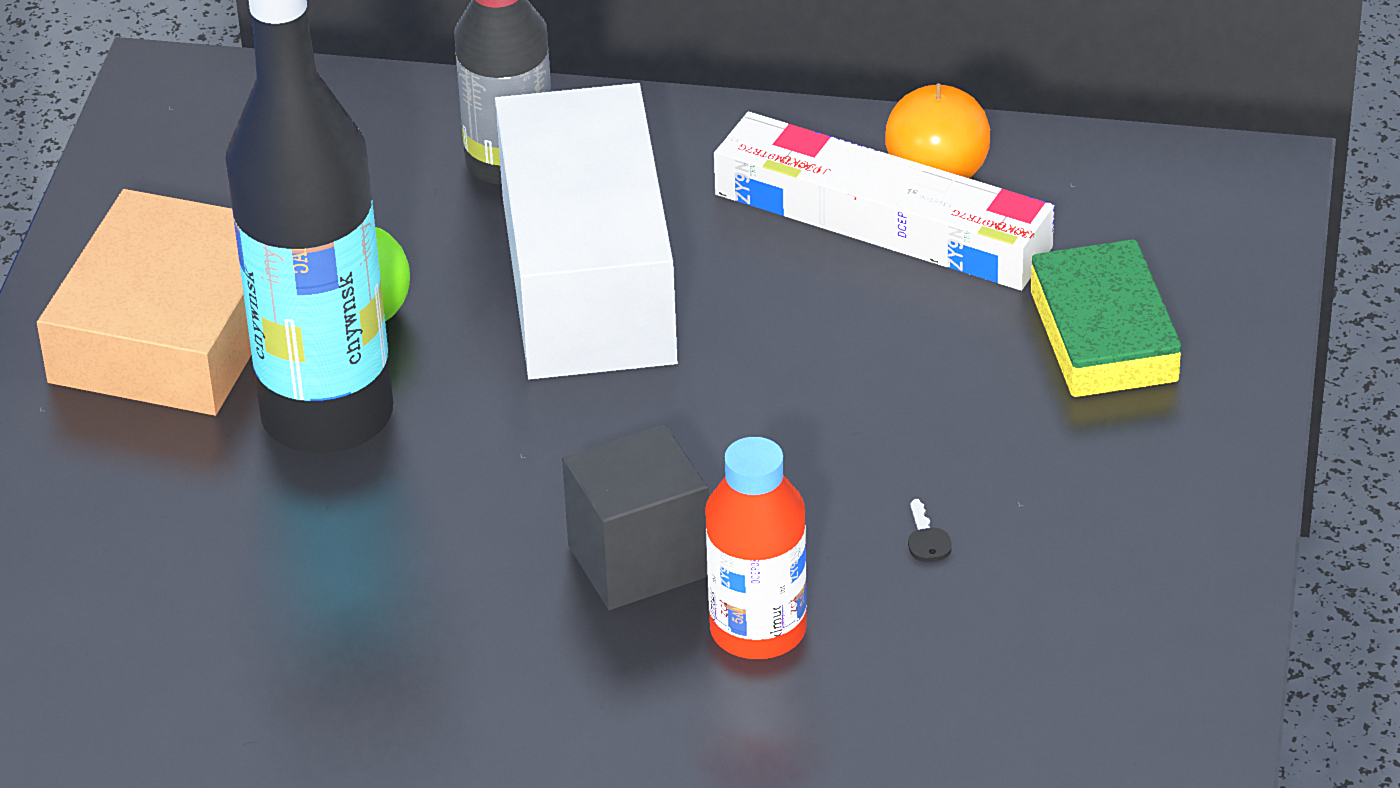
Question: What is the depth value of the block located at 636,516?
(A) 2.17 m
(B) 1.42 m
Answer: A

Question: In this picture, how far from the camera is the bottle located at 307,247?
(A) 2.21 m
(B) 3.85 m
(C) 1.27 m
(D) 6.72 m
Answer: A

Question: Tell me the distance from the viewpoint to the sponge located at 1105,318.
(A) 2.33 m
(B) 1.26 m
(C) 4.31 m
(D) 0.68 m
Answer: A

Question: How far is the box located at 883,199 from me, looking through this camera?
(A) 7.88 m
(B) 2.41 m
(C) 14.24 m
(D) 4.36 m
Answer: B

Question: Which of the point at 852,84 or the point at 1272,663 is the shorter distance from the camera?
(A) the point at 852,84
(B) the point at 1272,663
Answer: B

